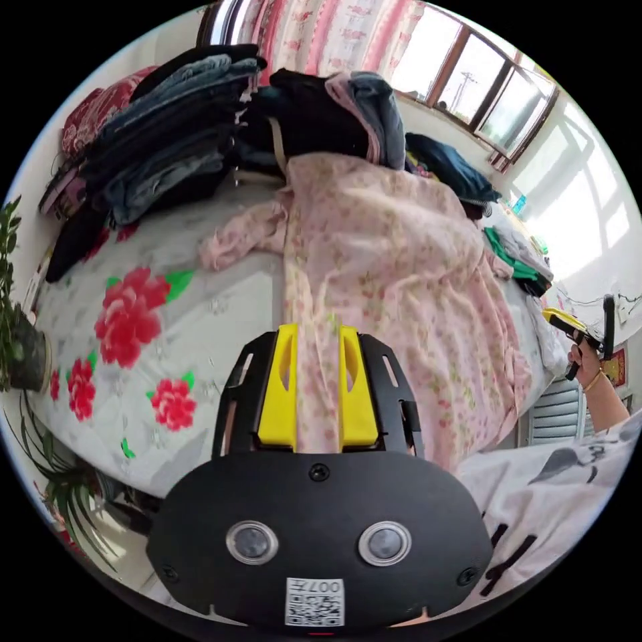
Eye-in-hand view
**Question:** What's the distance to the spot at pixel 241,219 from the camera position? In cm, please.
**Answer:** 28.4 centimetres

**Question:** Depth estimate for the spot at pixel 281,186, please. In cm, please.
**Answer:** 39.1 centimetres

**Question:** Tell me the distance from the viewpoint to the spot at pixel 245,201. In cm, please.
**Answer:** 34.9 centimetres

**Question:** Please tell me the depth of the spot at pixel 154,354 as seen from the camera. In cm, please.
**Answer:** 20.8 centimetres

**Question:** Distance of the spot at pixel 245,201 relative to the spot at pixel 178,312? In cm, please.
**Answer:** 28.8 centimetres

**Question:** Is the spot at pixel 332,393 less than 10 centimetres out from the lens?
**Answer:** no

